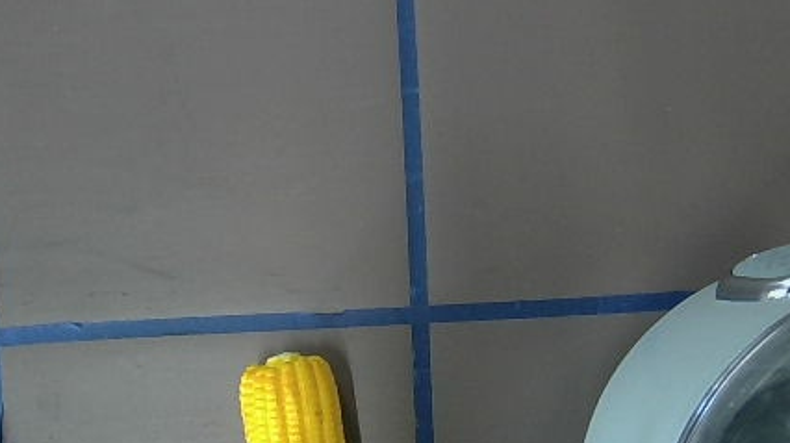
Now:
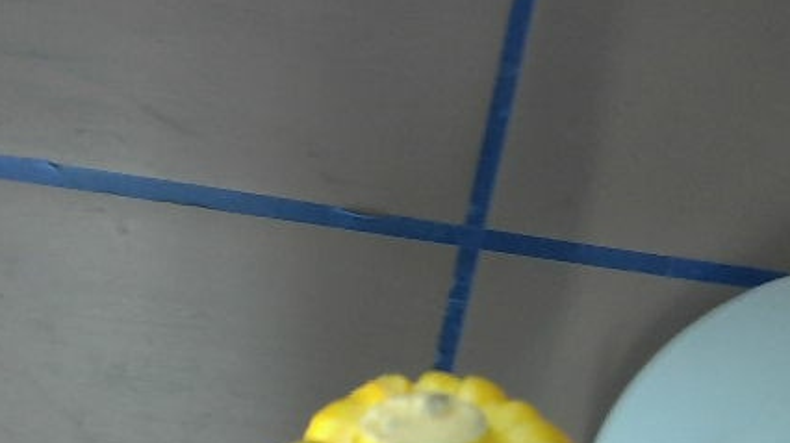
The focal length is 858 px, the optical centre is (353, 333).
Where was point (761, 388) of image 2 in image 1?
[669, 376]
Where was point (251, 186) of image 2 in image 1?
[231, 309]
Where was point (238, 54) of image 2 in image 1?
[201, 210]
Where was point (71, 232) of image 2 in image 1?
[97, 375]
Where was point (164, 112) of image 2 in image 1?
[153, 265]
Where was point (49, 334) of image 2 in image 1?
out of view
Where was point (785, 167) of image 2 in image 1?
[677, 199]
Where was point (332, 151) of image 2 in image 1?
[290, 267]
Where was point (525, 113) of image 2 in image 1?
[439, 204]
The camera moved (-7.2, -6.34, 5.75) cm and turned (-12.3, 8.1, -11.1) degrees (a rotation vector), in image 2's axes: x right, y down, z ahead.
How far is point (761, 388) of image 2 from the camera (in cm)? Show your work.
Same point in image 1: (669, 376)
Lens distortion: small
With the camera's turn undone = (669, 376) rotated by (12.3, -8.1, 11.1) degrees = (543, 240)
Parallax in x = 543 - 761 = -218 px
Pixels from centre = 543 - 353 = 190 px
Depth = (focal length * move right - pixels from centre * move ahead) / parallax = (858 * (-7.2) - 190 * 5.75) / (-218) = (-6177.6 - 1092.5) / (-218) = -7270.1 / (-218) = 33.3 cm
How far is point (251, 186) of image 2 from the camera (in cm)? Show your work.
Same point in image 1: (231, 309)
Lens distortion: small
With the camera's turn undone = (231, 309) rotated by (12.3, -8.1, 11.1) degrees = (124, 81)
Parallax in x = 124 - 251 = -127 px
Pixels from centre = 124 - 353 = -229 px
Depth = (focal length * move right - pixels from centre * move ahead) / parallax = (858 * (-7.2) - (-229) * 5.75) / (-127) = (-6177.6 - (-1316.75)) / (-127) = -4860.85 / (-127) = 38.3 cm
